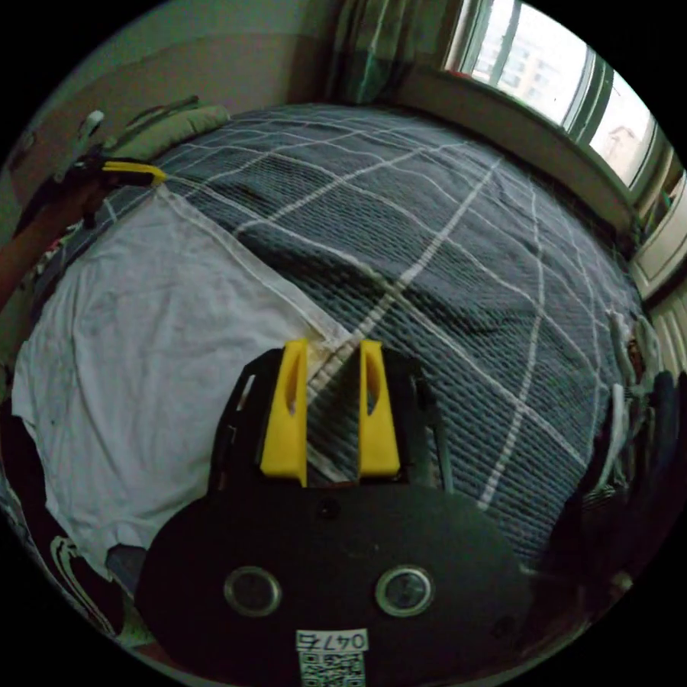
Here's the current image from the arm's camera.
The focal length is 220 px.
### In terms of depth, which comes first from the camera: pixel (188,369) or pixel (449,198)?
Pixel (188,369)

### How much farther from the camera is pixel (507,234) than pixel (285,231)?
Approx. 3.6 in

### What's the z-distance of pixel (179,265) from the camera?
Approx. 8.0 in

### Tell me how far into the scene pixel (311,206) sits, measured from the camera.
Approx. 10.5 in

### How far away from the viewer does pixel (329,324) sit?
Approx. 7.7 in

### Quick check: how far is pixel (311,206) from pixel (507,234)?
Approx. 15.2 in

